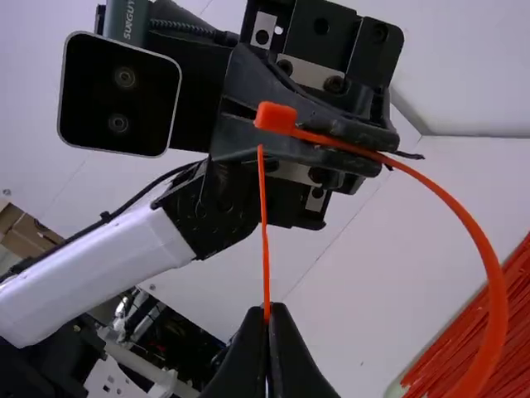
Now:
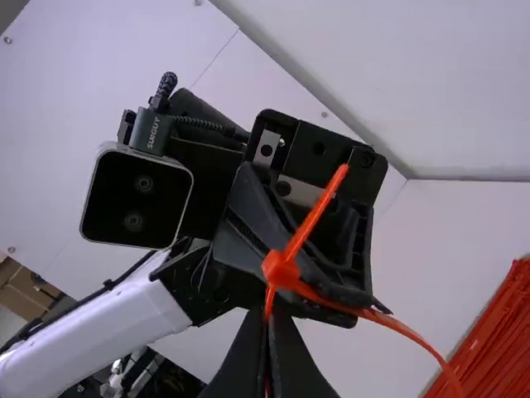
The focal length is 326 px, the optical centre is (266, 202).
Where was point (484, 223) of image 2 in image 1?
[504, 183]
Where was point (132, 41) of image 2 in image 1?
out of view
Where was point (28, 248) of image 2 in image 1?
[24, 191]
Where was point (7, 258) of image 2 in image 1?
[9, 205]
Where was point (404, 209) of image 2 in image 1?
[416, 166]
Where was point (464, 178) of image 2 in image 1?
[484, 135]
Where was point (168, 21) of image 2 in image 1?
out of view
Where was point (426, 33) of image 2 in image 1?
out of view
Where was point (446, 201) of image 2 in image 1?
[463, 159]
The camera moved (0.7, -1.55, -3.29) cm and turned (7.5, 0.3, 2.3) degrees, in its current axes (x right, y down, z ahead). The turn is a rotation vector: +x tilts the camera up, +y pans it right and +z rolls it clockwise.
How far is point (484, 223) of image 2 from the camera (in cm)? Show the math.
In image 1: (504, 183)
Lens distortion: small
With the camera's turn undone = (504, 183) rotated by (-7.5, -0.3, -2.3) degrees = (501, 216)
Parallax in x = 501 - 484 = 17 px
Pixels from centre = 501 - 266 = 235 px
Depth = (focal length * move right - pixels from centre * move ahead) / parallax = (326 * 0.7 - 235 * (-3.29)) / 17 = (228.2 - (-773.15)) / 17 = 1001.35 / 17 = 58.9 cm
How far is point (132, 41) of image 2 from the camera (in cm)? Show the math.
In image 1: out of view, so can't triangulate
Depth by eye ~ 75.9 cm
